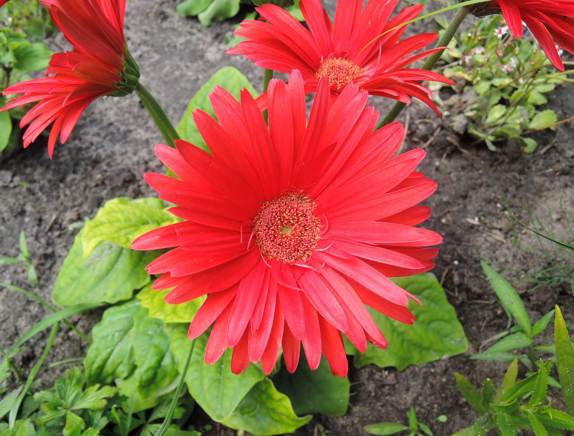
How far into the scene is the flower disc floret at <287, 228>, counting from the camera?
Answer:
187mm
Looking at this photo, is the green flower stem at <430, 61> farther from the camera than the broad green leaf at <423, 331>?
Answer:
no
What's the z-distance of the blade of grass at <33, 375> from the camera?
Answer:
204mm
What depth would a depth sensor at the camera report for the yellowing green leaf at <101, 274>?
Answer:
226mm
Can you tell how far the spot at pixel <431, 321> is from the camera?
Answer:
227mm
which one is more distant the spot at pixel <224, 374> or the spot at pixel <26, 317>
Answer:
the spot at pixel <26, 317>
